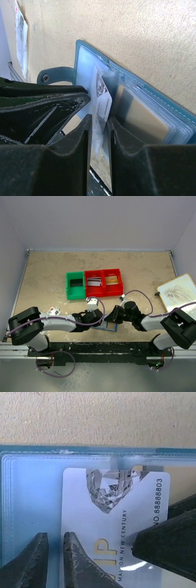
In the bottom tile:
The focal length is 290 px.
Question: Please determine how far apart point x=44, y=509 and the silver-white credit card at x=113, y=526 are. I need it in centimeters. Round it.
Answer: About 4 centimeters

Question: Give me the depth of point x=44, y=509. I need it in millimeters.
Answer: About 147 millimeters

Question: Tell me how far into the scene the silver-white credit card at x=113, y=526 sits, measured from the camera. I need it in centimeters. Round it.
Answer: About 16 centimeters

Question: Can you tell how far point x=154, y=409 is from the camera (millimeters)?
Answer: About 173 millimeters

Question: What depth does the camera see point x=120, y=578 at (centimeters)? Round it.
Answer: About 16 centimeters

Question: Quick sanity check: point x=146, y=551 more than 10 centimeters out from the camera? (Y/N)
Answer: Y

